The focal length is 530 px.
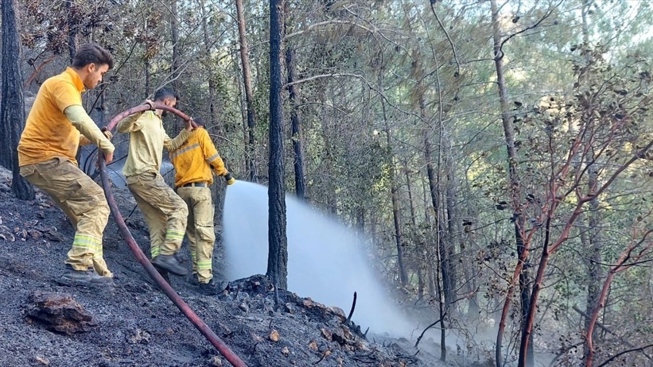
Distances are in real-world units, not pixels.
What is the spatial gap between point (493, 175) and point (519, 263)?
3.91 meters

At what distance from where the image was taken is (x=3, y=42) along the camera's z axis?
21.8ft

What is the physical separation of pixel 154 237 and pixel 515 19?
7208 mm

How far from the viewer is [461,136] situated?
1261 cm

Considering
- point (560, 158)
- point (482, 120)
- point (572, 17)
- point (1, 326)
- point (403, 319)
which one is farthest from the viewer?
point (403, 319)

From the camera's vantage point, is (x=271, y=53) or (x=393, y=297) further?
(x=393, y=297)

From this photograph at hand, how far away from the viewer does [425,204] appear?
16.6 metres

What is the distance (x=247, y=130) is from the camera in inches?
446

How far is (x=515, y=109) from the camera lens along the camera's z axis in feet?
30.5

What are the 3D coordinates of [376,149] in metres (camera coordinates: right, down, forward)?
(1.26, -0.86, 13.41)

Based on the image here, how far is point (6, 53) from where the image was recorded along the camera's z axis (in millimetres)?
6602

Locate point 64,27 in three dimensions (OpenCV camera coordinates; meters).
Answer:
(-3.86, -2.29, 7.78)

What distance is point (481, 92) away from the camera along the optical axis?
12250 mm

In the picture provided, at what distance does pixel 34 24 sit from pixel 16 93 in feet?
7.46

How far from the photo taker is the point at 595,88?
7172 mm

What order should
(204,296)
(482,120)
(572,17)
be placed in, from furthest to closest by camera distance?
(482,120)
(572,17)
(204,296)

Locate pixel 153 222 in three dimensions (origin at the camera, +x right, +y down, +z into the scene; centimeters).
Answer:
(-185, 42, 566)

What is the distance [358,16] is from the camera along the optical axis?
9.97 metres

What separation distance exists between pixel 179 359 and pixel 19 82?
4.74 metres

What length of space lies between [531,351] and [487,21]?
22.3 ft

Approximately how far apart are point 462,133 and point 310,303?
7692mm

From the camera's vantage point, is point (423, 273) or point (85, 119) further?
point (423, 273)

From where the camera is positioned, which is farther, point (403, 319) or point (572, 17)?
point (403, 319)
